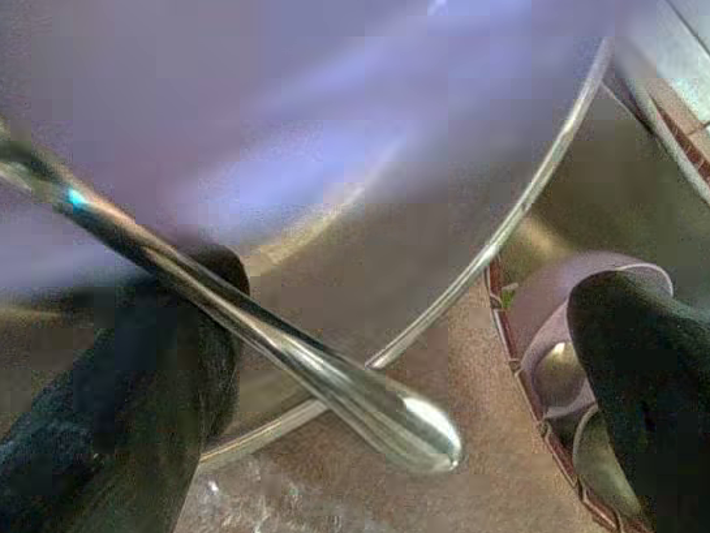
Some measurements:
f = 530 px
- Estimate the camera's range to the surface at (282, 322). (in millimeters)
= 83
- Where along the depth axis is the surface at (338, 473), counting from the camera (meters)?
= 0.123
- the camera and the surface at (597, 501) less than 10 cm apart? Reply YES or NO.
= NO
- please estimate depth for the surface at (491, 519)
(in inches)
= 5.7
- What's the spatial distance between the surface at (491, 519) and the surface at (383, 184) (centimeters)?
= 9.6
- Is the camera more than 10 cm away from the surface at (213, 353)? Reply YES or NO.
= NO
